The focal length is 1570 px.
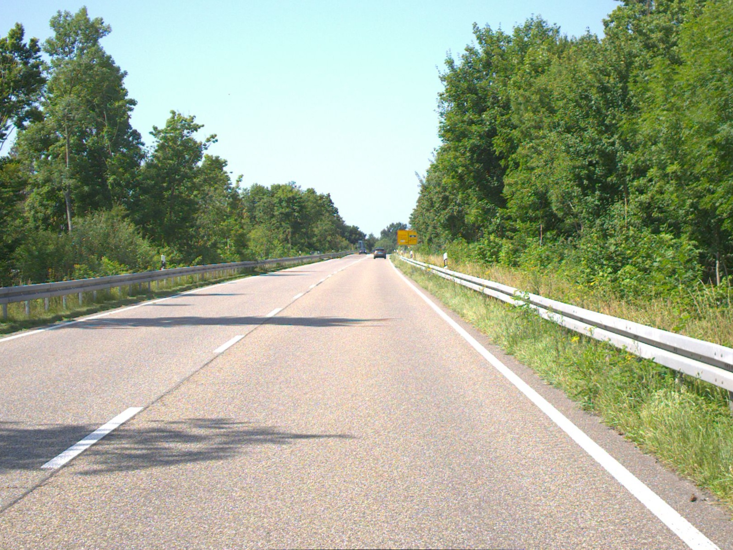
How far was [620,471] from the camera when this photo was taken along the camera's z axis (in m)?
10.6

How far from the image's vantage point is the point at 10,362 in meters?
20.3

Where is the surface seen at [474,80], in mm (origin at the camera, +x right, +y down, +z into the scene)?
(5213, -9345, 75869)

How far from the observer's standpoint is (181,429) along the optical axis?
13079mm

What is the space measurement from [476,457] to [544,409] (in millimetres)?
3445

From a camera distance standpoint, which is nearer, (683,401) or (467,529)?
(467,529)

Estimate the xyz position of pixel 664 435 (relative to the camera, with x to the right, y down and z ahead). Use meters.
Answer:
(2.09, 1.11, 10.98)

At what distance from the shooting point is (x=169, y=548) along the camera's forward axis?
7876mm

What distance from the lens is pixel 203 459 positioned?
11211 millimetres

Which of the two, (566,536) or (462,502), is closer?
(566,536)

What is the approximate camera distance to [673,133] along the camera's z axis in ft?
125

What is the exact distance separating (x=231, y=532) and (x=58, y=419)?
581 centimetres

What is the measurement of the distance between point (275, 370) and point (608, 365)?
496cm

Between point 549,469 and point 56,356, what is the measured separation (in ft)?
39.2

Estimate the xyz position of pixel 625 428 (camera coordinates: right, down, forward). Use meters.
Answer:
(2.13, 1.26, 12.90)

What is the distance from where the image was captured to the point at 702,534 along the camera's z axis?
8293mm

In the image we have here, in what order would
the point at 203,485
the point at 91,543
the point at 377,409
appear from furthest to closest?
1. the point at 377,409
2. the point at 203,485
3. the point at 91,543

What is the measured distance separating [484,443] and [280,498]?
3.03 metres

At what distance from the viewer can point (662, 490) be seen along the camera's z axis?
985cm

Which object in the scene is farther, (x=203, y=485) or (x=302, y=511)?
(x=203, y=485)

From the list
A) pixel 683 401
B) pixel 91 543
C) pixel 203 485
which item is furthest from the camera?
pixel 683 401

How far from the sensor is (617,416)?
13551 millimetres

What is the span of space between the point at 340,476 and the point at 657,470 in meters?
2.15
